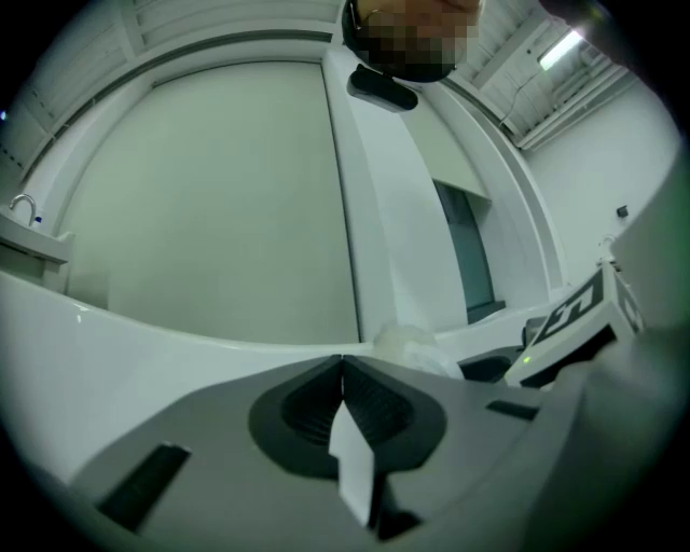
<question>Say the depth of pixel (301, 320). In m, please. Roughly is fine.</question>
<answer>~0.40 meters</answer>
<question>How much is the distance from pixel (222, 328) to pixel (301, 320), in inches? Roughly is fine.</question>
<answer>~8 inches</answer>
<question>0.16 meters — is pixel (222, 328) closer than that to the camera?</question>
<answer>nope</answer>
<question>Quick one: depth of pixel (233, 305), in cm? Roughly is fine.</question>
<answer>~37 centimeters</answer>
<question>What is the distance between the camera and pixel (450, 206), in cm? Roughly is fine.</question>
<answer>~96 centimeters</answer>
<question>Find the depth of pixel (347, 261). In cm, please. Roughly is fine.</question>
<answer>~46 centimeters</answer>
